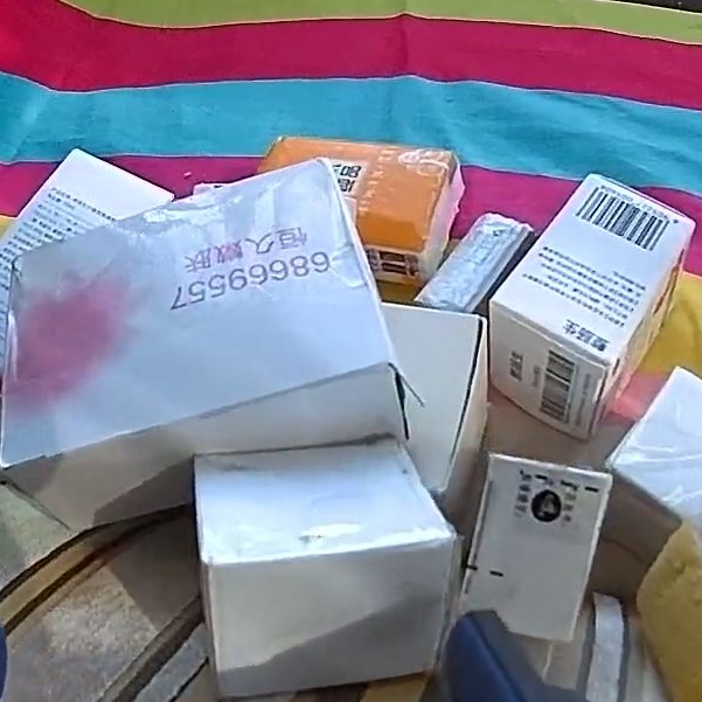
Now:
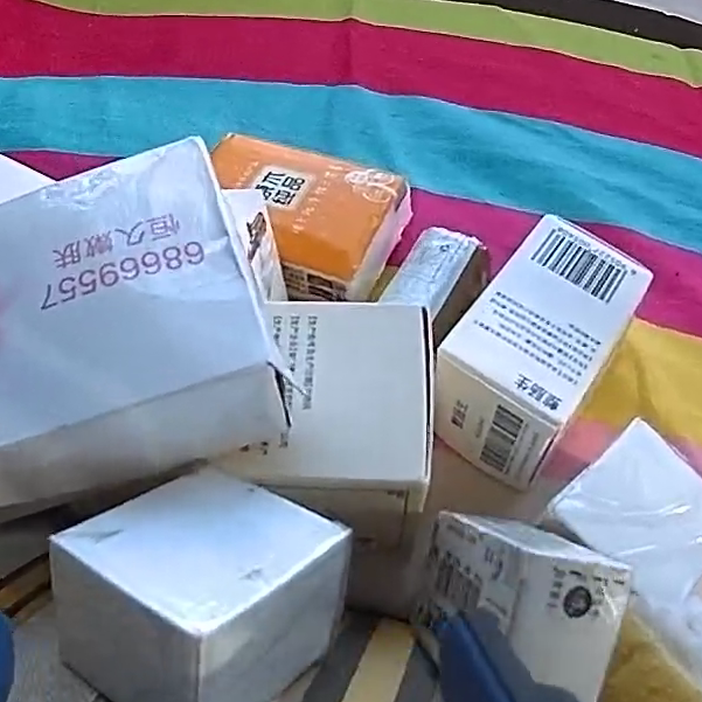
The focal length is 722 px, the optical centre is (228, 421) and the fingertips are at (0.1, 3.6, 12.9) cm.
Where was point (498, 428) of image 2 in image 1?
[552, 374]
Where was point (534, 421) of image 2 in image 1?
[584, 363]
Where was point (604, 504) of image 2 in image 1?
[663, 452]
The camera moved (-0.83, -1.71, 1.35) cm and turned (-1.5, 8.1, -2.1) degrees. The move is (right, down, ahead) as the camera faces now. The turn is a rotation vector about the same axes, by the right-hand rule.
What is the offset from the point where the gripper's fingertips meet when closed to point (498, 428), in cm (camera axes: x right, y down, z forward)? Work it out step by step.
Same point in image 1: (552, 374)
Lens distortion: large, but it has little effect on this depth
Without the rotation = (552, 374) rotated by (1.5, -8.1, 2.1) degrees = (438, 367)
Shift in y = 367 - 428 = -61 px
Pixels from centre = 367 - 421 = -54 px
Depth = (focal length · move down - pixels from centre · move ahead) / shift = (722 · (-1.71) - (-54) · 1.35) / (-61) = (-1234.62 - (-72.9)) / (-61) = -1161.72 / (-61) = 19.0 cm
Right of the camera ≈ 7.5 cm
Down from the camera ≈ 0.2 cm
From the fingertips = (right, down, depth) - fingertips = (7.5, 0.2, 19.0) - (0.1, 3.6, 12.9) = (7.4, -3.4, 6.1) cm
Would the fingertips close on that exact spot? no
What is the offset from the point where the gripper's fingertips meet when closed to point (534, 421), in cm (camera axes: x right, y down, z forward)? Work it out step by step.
Same point in image 1: (584, 363)
Lens distortion: too large to triangulate
Depth ≈ 16.9 cm
Right of the camera ≈ 7.7 cm
Down from the camera ≈ 0.0 cm
From the fingertips = (right, down, depth) - fingertips = (7.7, 0.0, 16.9) - (0.1, 3.6, 12.9) = (7.6, -3.6, 4.0) cm
Would the fingertips close on that exact spot? no
